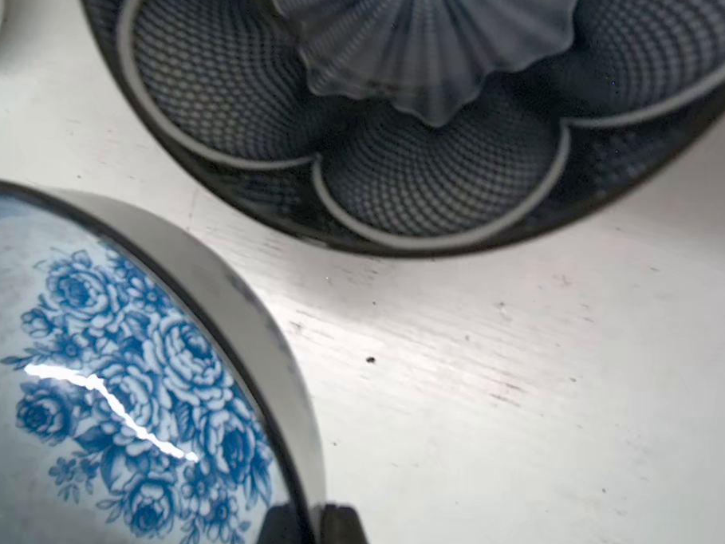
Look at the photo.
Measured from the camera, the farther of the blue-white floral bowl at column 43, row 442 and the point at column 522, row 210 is the blue-white floral bowl at column 43, row 442.
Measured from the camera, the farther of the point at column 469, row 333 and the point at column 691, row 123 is the point at column 469, row 333.
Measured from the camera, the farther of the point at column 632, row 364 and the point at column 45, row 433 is the point at column 632, row 364.
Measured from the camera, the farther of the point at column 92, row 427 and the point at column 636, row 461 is the point at column 636, row 461.
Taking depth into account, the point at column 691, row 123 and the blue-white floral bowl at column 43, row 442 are 15 cm apart.
